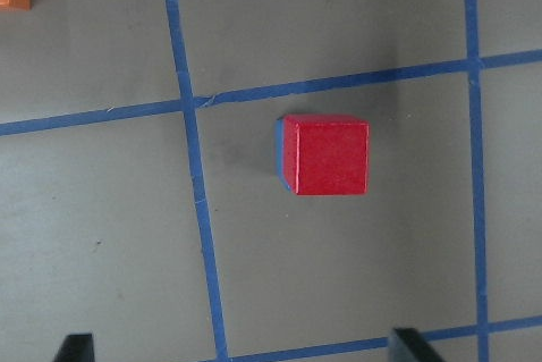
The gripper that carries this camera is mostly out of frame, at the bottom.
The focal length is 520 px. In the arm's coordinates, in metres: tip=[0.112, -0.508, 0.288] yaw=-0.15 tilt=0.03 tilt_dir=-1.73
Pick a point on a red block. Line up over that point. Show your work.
Red block: pixel (322, 148)
Going straight down, the gripper lands at: (215, 183)
Gap right in the image: about 0.069 m
Gap up in the image: about 0.040 m
Image right, in the arm's axes = (cos(yaw), sin(yaw)) = (cos(-0.15), sin(-0.15)) = (0.989, -0.149)
Image up, in the arm's axes = (-sin(yaw), cos(yaw)) = (0.149, 0.989)
Move = gap right * image right + gap up * image up = 0.069 * (0.989, -0.149) + 0.040 * (0.149, 0.989) = (0.074, 0.029) m
Goal = tip + move = (0.112, -0.508) + (0.074, 0.029) = (0.186, -0.479) m
Length of the move = sqrt(0.074^2 + 0.029^2) = 0.079 m
Lined up before moving (within 0.02 m)? 0.079 >= 0.02, so no
